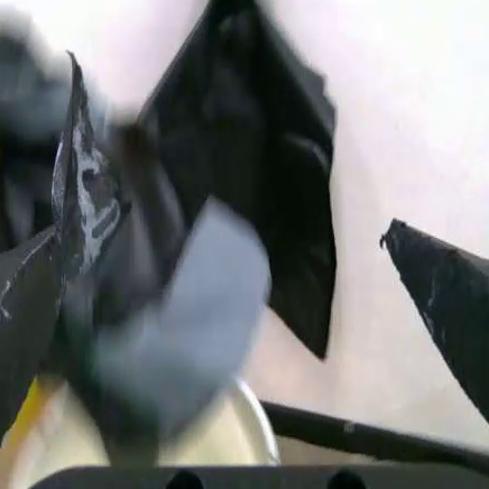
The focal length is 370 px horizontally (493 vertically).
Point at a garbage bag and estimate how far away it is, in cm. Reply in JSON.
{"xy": [238, 116], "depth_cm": 46.9}
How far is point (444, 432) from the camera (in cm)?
54.9
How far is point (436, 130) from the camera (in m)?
0.429
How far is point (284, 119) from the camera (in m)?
0.437
